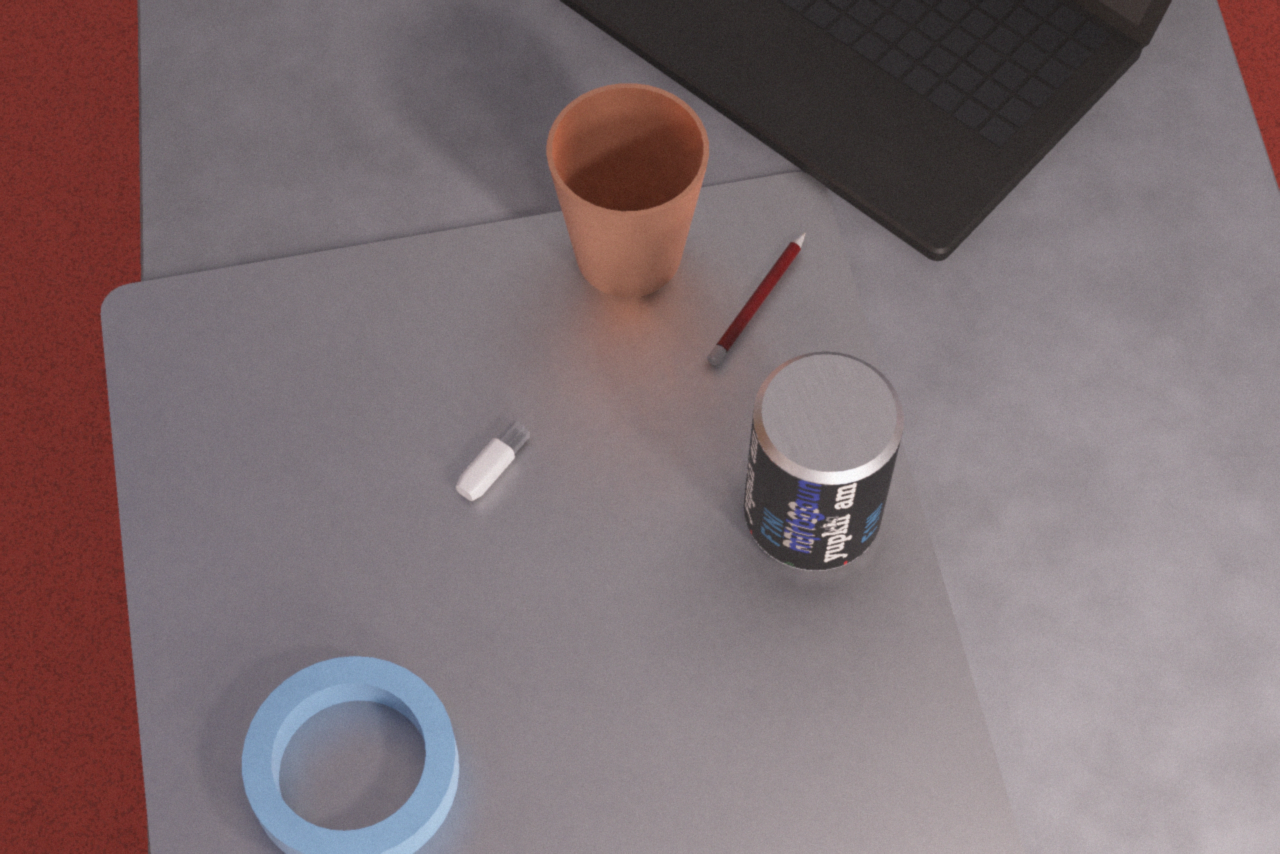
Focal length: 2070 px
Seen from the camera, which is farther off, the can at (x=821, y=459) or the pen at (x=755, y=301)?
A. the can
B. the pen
B.
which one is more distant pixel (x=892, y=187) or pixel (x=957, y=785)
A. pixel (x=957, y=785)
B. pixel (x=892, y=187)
B.
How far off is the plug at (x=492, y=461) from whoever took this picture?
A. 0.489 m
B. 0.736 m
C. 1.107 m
C.
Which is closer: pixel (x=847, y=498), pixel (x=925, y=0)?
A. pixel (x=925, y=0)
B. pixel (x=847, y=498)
B.
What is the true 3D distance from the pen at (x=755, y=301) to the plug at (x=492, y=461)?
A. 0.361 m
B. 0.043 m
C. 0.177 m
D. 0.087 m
C.
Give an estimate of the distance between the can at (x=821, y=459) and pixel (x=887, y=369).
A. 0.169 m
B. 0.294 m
A.
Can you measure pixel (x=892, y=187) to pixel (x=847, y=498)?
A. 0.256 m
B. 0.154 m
A.
